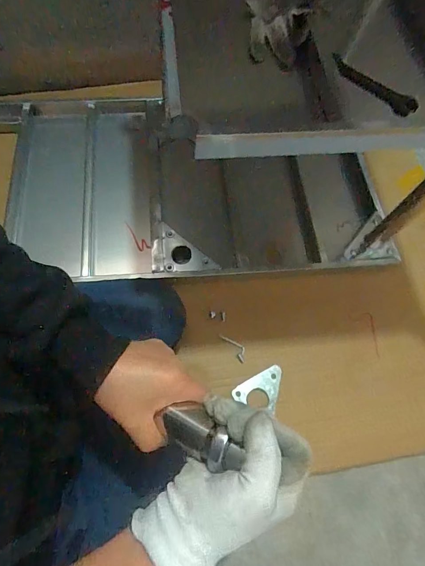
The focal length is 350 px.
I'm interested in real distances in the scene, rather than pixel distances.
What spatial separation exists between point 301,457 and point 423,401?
51.0 centimetres

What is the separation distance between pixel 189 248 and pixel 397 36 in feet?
2.06

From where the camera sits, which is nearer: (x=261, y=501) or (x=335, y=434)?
(x=261, y=501)

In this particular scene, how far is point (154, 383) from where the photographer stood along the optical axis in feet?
0.98

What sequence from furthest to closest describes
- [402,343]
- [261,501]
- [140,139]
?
[140,139], [402,343], [261,501]

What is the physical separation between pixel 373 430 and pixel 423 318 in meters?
0.25

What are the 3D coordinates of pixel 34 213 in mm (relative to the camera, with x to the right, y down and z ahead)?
(-565, -222, 1035)

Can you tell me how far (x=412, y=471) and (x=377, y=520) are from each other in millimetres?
104

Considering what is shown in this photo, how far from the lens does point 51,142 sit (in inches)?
34.07

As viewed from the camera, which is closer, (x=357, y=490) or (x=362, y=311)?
(x=357, y=490)

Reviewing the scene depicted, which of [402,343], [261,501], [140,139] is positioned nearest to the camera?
[261,501]

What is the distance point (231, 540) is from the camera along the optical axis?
0.814 feet

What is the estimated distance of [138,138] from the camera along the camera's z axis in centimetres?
88.1

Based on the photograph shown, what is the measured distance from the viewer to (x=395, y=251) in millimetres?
731

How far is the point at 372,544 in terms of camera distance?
0.60 m

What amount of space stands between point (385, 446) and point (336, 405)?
0.308 feet

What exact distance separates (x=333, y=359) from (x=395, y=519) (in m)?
0.25

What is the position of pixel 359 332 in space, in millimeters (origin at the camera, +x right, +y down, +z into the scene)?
(284, 91, 717)

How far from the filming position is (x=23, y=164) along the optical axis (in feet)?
3.03

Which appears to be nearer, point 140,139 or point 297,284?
point 297,284

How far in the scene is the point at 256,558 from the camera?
57.6cm

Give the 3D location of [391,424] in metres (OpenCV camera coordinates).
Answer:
(0.307, 0.241, 0.656)

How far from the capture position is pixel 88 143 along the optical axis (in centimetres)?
87.4
